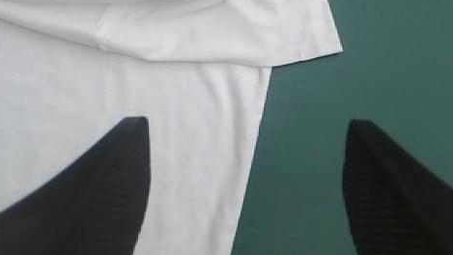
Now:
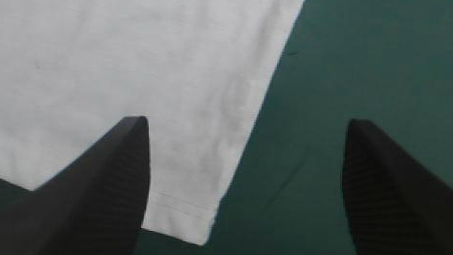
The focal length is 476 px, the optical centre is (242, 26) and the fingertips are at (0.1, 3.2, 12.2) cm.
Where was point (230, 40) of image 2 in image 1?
[186, 244]
